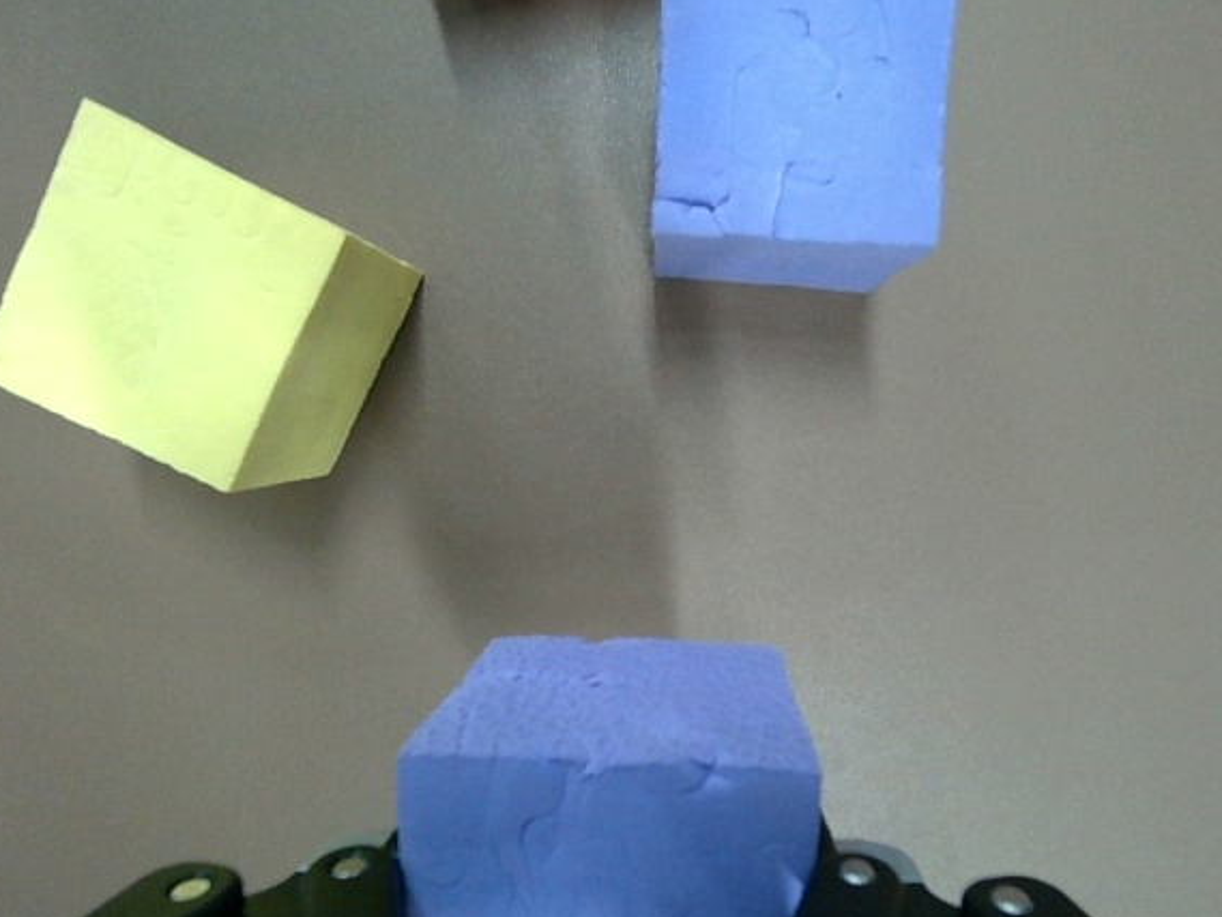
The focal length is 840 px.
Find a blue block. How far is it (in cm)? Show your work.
Location: (804, 89)
Edge pixels: (659, 125), (940, 139)
Size in the image = √((940 - 659)² + (139 - 125)²) = 281 px
True size ≈ 6.0 cm
Depth = focal length · true size / size in the image = 840 · 6.0 / 281 = 17.9 cm
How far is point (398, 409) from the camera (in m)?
0.237
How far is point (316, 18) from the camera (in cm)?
22.6
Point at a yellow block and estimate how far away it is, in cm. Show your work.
Location: (192, 316)
Edge pixels: (131, 446), (254, 186)
Size in the image = √((254 - 131)² + (446 - 186)²) = 288 px
True size ≈ 6.2 cm
Depth = focal length · true size / size in the image = 840 · 6.2 / 288 = 18.1 cm
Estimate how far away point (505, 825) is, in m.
0.114
